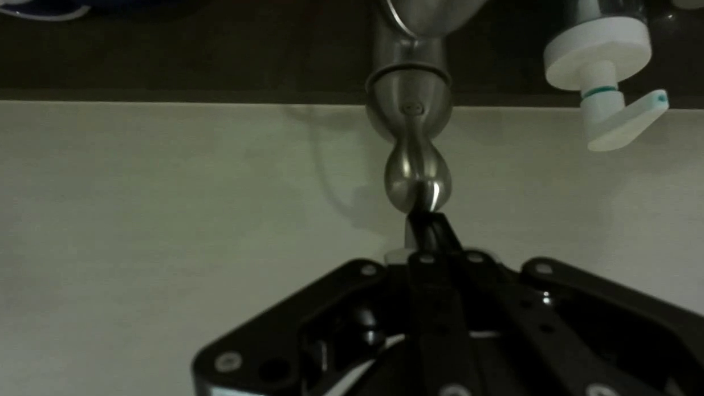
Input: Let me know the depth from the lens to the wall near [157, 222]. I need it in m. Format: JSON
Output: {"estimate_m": 0.367}
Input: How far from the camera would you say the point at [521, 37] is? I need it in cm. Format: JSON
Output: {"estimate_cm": 32.5}
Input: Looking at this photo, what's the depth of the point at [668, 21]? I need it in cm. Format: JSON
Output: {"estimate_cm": 29.5}
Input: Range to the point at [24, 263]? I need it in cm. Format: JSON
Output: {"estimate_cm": 37.1}
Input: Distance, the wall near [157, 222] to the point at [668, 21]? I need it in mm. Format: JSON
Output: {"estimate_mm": 425}
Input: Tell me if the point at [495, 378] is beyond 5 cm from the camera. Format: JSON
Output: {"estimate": true}
